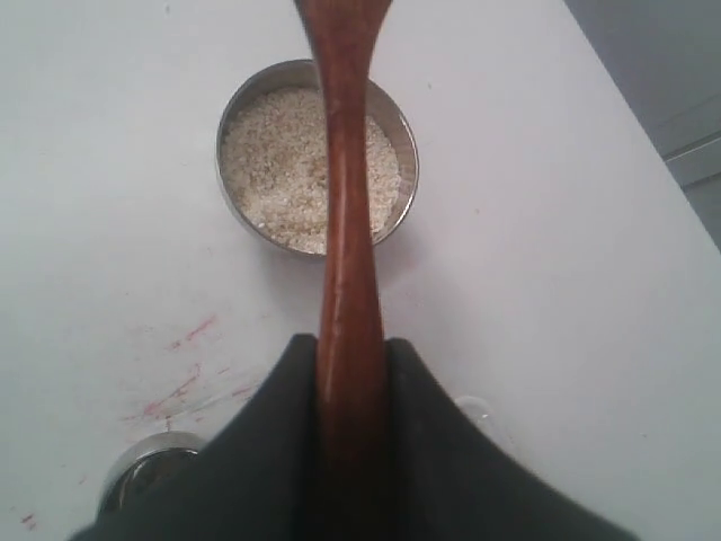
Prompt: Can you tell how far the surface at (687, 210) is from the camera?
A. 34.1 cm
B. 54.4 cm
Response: B. 54.4 cm

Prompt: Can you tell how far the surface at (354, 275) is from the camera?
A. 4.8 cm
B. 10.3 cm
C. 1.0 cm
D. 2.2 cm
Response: B. 10.3 cm

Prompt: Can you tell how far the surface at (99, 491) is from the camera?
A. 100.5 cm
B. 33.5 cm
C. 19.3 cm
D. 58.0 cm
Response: B. 33.5 cm

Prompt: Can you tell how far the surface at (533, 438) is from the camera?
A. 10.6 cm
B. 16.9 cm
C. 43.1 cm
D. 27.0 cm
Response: C. 43.1 cm

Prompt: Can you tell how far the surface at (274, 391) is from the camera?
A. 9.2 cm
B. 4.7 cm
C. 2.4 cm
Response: A. 9.2 cm

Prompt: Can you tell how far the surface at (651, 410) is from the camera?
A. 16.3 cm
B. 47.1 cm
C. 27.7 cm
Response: B. 47.1 cm

